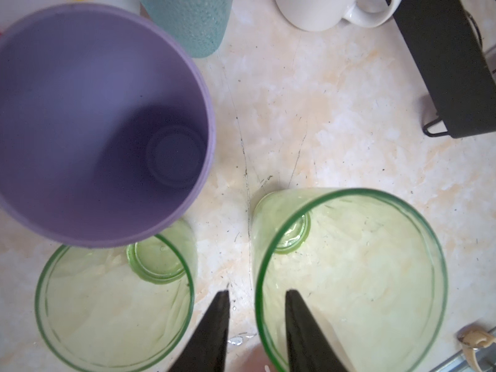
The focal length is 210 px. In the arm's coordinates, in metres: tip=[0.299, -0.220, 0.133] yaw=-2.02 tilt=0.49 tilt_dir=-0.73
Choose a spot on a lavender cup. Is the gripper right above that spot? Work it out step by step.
Lavender cup: at (83, 129)
Going straight down, the gripper lands at: (255, 302)
Gap right in the picture ≈ -0.095 m
Gap up in the picture ≈ 0.081 m
Picture right, in the arm's axes = (cos(yaw), sin(yaw)) = (cos(-2.02), sin(-2.02)) = (-0.434, -0.901)
Picture up, in the arm's axes = (-sin(yaw), cos(yaw)) = (0.901, -0.434)
Move = gap right * picture right + gap up * picture up = -0.095 * (-0.434, -0.901) + 0.081 * (0.901, -0.434) = (0.114, 0.050) m
Goal = tip + move = (0.299, -0.220) + (0.114, 0.050) = (0.413, -0.170) m
Distance to move = sqrt(0.114^2 + 0.050^2) = 0.124 m
Lined up (within 0.02 m)? 0.124 >= 0.02, so no
